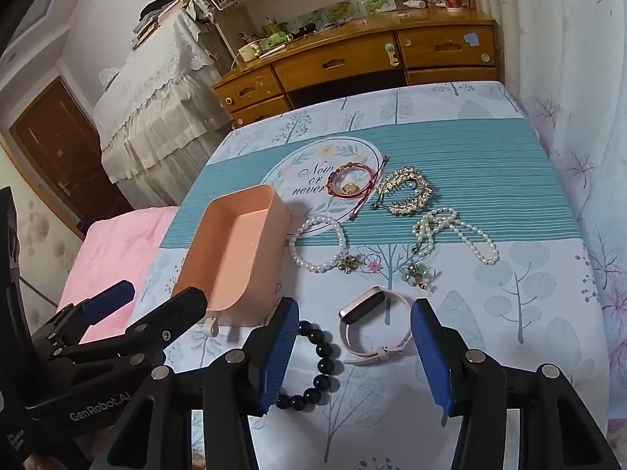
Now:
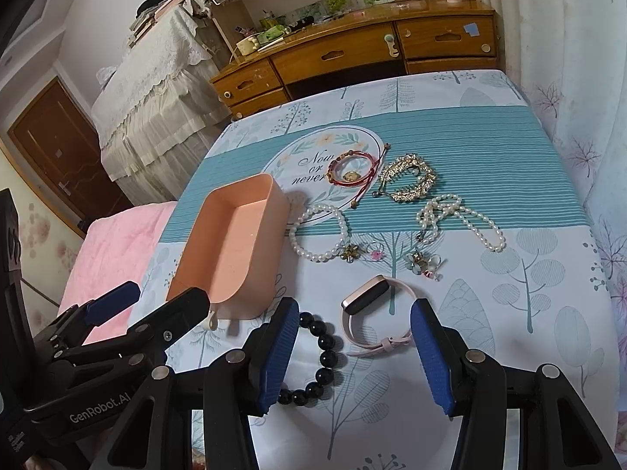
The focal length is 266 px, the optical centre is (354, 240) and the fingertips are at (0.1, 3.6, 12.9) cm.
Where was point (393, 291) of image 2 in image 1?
[389, 302]
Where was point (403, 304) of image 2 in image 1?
[398, 314]
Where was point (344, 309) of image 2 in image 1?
[341, 319]
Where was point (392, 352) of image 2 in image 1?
[387, 361]
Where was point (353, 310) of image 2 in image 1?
[350, 320]
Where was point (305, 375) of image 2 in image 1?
[304, 381]
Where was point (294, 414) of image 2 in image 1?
[293, 418]
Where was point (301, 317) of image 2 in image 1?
[301, 325]
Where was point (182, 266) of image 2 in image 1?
[184, 273]
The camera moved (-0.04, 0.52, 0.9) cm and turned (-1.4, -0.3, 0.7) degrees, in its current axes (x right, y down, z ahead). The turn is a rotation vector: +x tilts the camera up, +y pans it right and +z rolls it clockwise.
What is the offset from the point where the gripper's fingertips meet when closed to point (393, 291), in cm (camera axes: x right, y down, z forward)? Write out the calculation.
Same point in image 1: (389, 302)
Lens distortion: small
Corrected for the turn = (389, 302) rotated by (1.4, 0.3, -0.7) degrees = (391, 295)
Shift in y = 295 - 291 = 4 px, too small to triangulate
Depth by eye ≈ 23.0 cm
Right of the camera ≈ 3.5 cm
Down from the camera ≈ 4.5 cm
Offset = (right, down, depth) - fingertips = (3.5, 4.5, 23.0) - (0.1, 3.6, 12.9) = (3.4, 0.9, 10.1) cm
Would the fingertips close on that exact spot? no
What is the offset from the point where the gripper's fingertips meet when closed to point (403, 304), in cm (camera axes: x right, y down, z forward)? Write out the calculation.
Same point in image 1: (398, 314)
Lens distortion: small
Corrected for the turn = (398, 314) rotated by (1.4, 0.3, -0.7) degrees = (400, 307)
Shift in x = 400 - 403 = -3 px, too small to triangulate
Depth by eye ≈ 22.1 cm
Right of the camera ≈ 4.2 cm
Down from the camera ≈ 5.5 cm
Offset = (right, down, depth) - fingertips = (4.2, 5.5, 22.1) - (0.1, 3.6, 12.9) = (4.1, 1.9, 9.2) cm
Would the fingertips close on that exact spot? no
